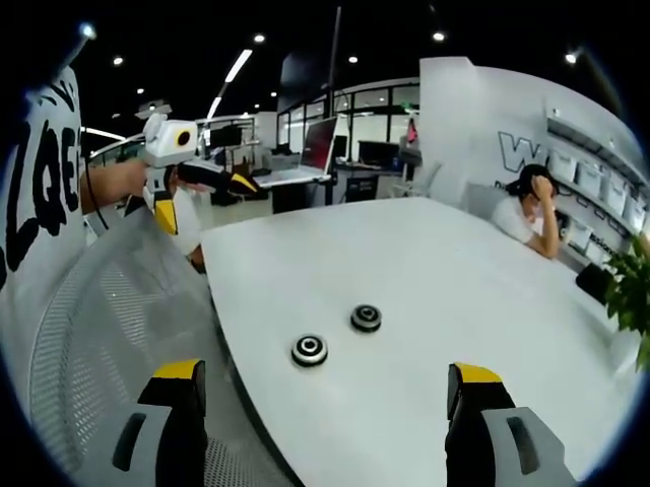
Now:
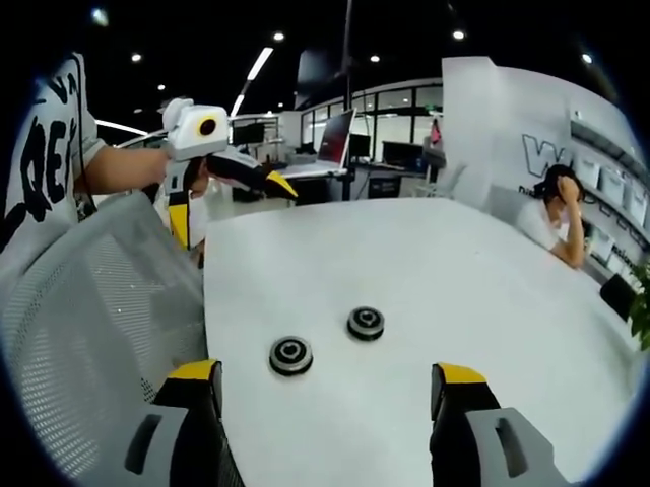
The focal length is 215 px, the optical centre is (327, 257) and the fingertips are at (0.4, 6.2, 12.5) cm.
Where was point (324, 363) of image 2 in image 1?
[337, 355]
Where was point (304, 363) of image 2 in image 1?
[321, 355]
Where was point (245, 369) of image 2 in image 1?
[269, 363]
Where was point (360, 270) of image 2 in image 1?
[354, 272]
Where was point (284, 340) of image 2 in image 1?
[303, 337]
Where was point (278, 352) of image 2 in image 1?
[300, 347]
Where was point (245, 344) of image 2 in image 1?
[263, 341]
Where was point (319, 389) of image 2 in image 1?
[336, 379]
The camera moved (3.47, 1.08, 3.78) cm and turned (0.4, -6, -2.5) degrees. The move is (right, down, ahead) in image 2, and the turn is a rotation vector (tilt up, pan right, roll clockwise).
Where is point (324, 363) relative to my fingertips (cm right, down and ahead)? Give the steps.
In image 1: (337, 355)
Lens distortion: small
Corrected for the turn = (337, 355) rotated by (-0.4, 6, 2.5) degrees = (355, 359)
Parallax in x = 355 - 324 = 31 px
Pixels from centre = 355 - 327 = 28 px
Depth = (focal length * move right - pixels from centre * move ahead) / parallax = (215 * 3.47 - 28 * 3.78) / 31 = (746.05 - 105.84) / 31 = 640.21 / 31 = 20.7 cm
Right of the camera ~ -0.3 cm
Down from the camera ~ 11.2 cm
Offset = (right, down, depth) - fingertips = (-0.3, 11.2, 20.7) - (0.4, 6.2, 12.5) = (-0.7, 5.0, 8.2) cm
Would the fingertips close on that exact spot? no
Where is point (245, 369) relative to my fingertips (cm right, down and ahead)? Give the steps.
In image 1: (269, 363)
Lens distortion: too large to triangulate
Estimated depth ~ 18.7 cm
Right of the camera ~ -8.4 cm
Down from the camera ~ 11.5 cm
Offset = (right, down, depth) - fingertips = (-8.4, 11.5, 18.7) - (0.4, 6.2, 12.5) = (-8.8, 5.3, 6.2) cm
Would the fingertips close on that exact spot? no
